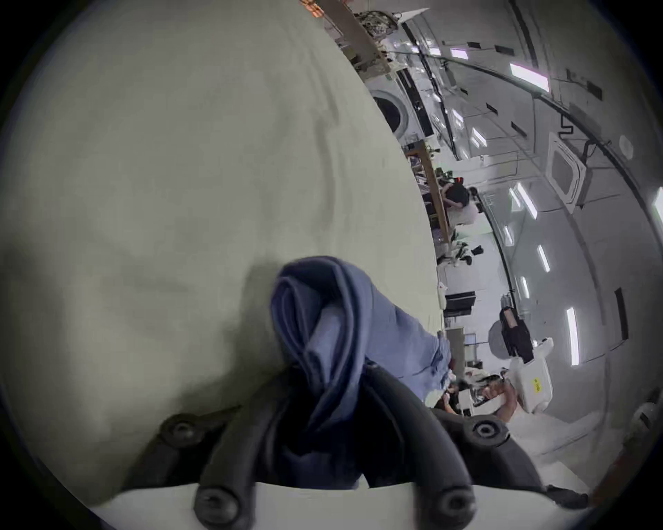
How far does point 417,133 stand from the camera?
3.923 ft

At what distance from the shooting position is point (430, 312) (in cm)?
56.4

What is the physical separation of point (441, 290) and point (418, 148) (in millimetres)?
1223

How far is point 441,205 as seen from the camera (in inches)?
70.97

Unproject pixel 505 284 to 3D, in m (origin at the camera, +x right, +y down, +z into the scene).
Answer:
(4.968, 0.544, 4.186)

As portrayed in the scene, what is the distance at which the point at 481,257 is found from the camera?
14.628 feet

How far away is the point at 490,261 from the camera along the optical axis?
4.449 metres

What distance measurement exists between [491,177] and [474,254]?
3.952m

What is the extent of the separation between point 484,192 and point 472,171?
139.6cm

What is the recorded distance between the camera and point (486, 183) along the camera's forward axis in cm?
518.1

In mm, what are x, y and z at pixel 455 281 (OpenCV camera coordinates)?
(3323, 426, 4611)

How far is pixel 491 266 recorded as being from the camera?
173.41 inches

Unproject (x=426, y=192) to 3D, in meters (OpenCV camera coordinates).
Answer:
(2.132, -1.654, 3.925)

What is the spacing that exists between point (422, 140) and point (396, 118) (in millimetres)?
280

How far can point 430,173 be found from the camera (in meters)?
1.495

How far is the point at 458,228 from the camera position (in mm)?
3903
